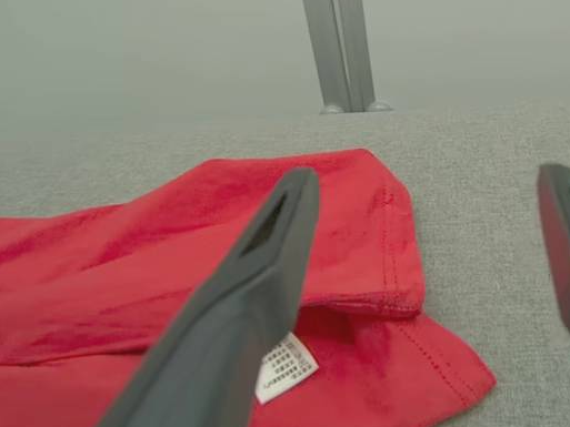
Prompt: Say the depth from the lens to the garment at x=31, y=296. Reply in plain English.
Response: That's 277 mm.

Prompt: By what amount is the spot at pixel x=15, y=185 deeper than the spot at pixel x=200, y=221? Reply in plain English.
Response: About 135 mm further away.

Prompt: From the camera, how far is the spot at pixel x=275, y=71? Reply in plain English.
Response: Looks like 756 mm.

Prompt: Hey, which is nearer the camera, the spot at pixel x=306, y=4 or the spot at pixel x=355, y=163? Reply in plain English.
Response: The spot at pixel x=355, y=163, it seems.

